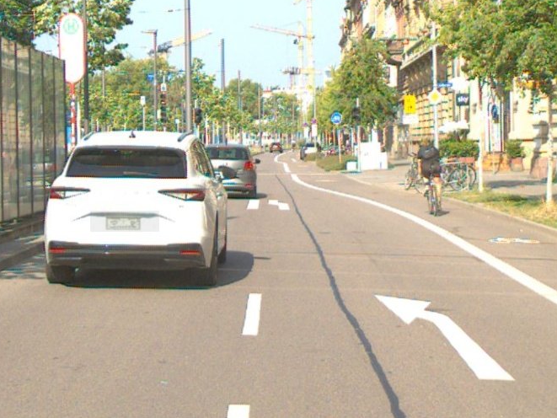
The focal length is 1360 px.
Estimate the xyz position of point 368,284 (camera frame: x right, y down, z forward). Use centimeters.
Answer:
(99, 78, 1507)

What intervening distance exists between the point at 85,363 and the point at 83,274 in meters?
4.15

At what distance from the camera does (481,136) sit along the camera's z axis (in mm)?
63677

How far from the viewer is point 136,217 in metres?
13.2

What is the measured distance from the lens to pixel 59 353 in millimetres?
9970

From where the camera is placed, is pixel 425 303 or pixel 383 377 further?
pixel 425 303

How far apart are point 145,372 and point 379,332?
2827mm

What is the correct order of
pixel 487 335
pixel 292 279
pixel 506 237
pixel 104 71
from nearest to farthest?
pixel 487 335 < pixel 292 279 < pixel 506 237 < pixel 104 71

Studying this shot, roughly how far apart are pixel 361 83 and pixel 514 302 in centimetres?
6482

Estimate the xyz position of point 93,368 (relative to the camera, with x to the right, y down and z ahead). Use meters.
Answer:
(-1.23, 1.01, 9.10)

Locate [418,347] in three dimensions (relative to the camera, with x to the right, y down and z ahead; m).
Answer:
(1.05, 1.00, 10.42)

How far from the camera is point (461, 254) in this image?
1938 cm

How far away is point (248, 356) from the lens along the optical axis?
9823 mm

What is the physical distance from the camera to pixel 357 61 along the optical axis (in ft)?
257

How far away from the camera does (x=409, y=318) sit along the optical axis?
12.2 m

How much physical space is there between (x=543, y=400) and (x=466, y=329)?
3231 millimetres

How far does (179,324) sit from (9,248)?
667 centimetres

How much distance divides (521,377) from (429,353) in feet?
3.88

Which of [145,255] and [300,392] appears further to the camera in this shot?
[145,255]

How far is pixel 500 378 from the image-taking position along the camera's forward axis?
29.8 ft

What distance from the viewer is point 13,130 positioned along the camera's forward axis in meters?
20.6

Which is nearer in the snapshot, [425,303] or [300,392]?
[300,392]

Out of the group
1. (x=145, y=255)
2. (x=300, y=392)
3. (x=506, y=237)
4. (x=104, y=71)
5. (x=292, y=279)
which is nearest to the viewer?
(x=300, y=392)
